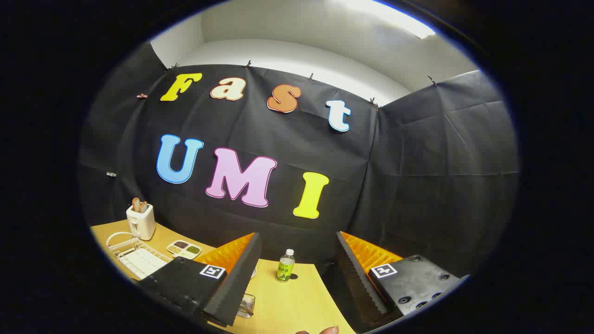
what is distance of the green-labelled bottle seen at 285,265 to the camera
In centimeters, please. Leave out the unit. 45.8
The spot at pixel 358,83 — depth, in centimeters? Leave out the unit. 113.5
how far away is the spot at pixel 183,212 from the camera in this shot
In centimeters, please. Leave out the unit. 64.1
